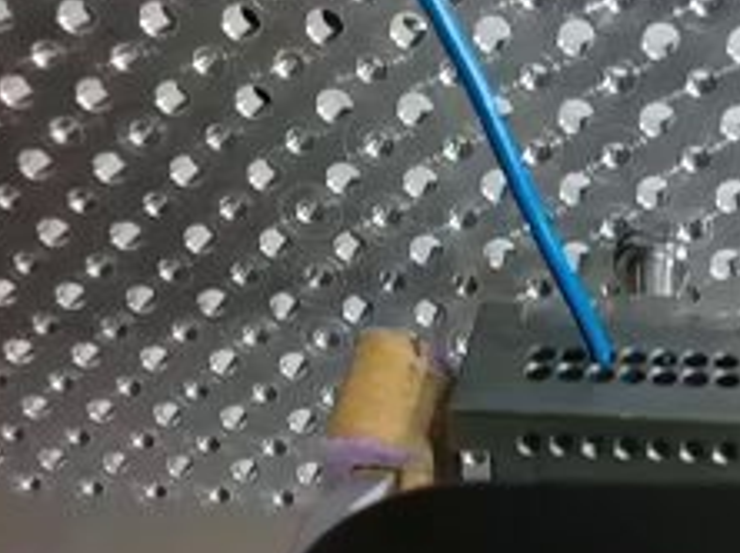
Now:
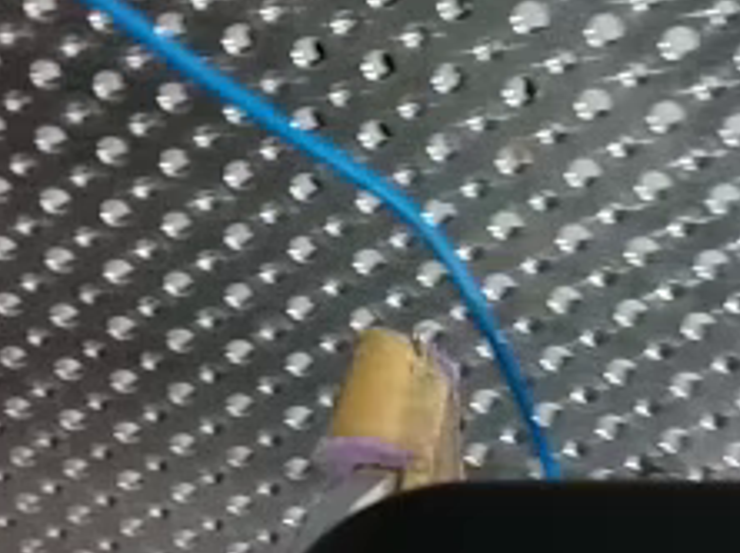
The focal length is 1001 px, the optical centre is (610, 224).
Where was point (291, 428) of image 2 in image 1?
[191, 253]
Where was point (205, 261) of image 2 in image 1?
[38, 56]
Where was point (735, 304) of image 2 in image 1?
[698, 4]
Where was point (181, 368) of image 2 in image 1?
[42, 200]
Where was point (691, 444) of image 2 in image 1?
[668, 194]
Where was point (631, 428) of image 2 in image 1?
[595, 185]
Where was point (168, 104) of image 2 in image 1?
out of view
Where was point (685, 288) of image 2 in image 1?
out of view
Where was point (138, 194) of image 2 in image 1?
out of view
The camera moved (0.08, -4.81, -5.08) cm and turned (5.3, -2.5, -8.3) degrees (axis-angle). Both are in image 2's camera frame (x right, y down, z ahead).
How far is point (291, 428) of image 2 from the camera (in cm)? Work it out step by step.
Same point in image 1: (191, 253)
Lens distortion: small
Without the rotation = (191, 253) rotated by (-5.3, 2.5, 8.3) degrees = (233, 287)
Disparity in y = 287 - 428 = -141 px
Pixels from centre = 287 - 224 = 63 px
Depth = (focal length × move down - pixels from centre × move ahead) / disparity = (1001 × (-4.81) - 63 × (-5.08)) / (-141) = (-4814.81 - (-320.04)) / (-141) = -4494.77 / (-141) = 31.9 cm
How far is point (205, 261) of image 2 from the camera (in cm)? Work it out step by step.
Same point in image 1: (38, 56)
Lens distortion: small
Without the rotation = (38, 56) rotated by (-5.3, 2.5, 8.3) degrees = (124, 78)
Disparity in y = 78 - 261 = -183 px
Pixels from centre = 78 - 224 = -146 px
Depth = (focal length × move down - pixels from centre × move ahead) / disparity = (1001 × (-4.81) - (-146) × (-5.08)) / (-183) = (-4814.81 - 741.68) / (-183) = -5556.49 / (-183) = 30.4 cm
